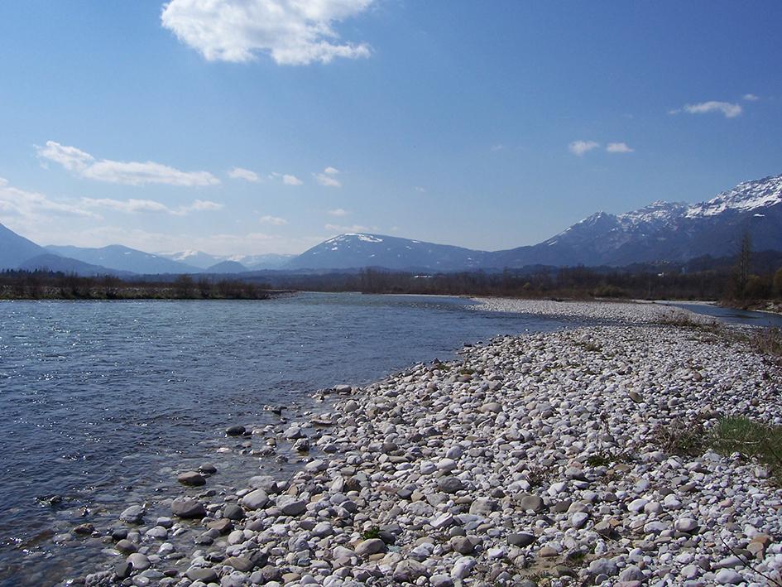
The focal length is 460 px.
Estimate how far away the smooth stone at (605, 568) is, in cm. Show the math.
Edge pixels: (589, 566), (617, 567)
Physical size: about 29.4 cm
Size in pixels = sqrt((617 - 589)^2 + (567 - 566)^2) = 28 px
Depth = focal length * physical size / size in pixels = 460 * 29.4 / 28 = 483.0 cm
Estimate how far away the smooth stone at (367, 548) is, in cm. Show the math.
Edge pixels: (354, 550), (385, 545)
Physical size: about 38.6 cm
Size in pixels = sqrt((385 - 354)^2 + (550 - 545)^2) = 31 px
Depth = focal length * physical size / size in pixels = 460 * 38.6 / 31 = 572.8 cm
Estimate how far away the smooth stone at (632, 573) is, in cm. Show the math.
Edge pixels: (619, 577), (645, 576)
Physical size: about 25.5 cm
Size in pixels = sqrt((645 - 619)^2 + (577 - 576)^2) = 26 px
Depth = focal length * physical size / size in pixels = 460 * 25.5 / 26 = 451.2 cm
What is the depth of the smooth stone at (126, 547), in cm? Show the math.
Edge pixels: (115, 547), (137, 547)
Physical size: about 28.7 cm
Size in pixels = 137 - 115 = 22 px
Depth = focal length * physical size / size in pixels = 460 * 28.7 / 22 = 600.1 cm
